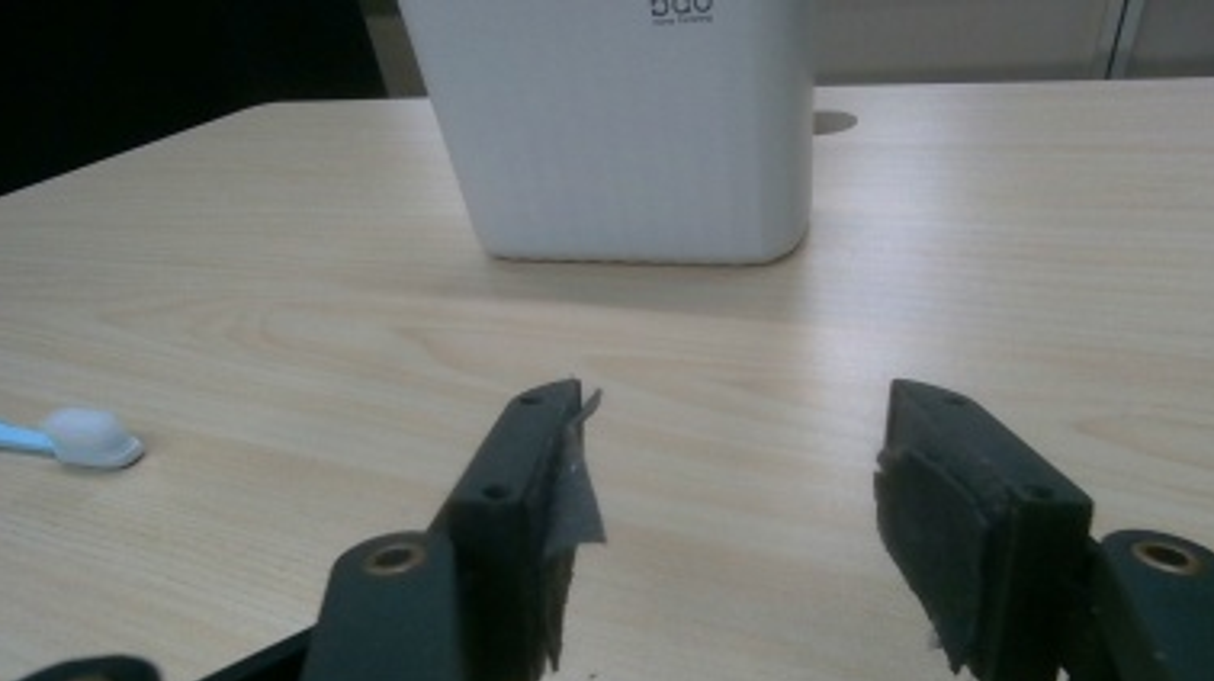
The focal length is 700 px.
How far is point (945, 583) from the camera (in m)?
0.082
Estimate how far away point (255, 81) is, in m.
1.359
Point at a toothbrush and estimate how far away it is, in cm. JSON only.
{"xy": [81, 438], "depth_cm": 21.6}
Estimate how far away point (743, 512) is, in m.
0.176
